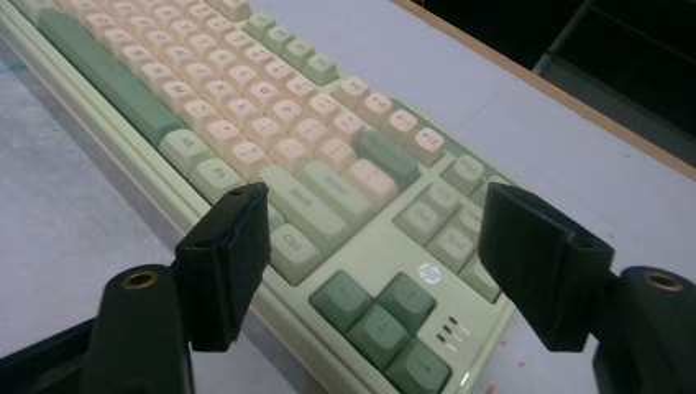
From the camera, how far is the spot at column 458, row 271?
16.2 cm.
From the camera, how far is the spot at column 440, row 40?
40.3 cm.
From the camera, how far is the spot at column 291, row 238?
14.6 cm.
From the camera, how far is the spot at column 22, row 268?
13.8 cm.
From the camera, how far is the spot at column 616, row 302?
6.2 cm.
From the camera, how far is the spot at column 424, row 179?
19.3 cm.
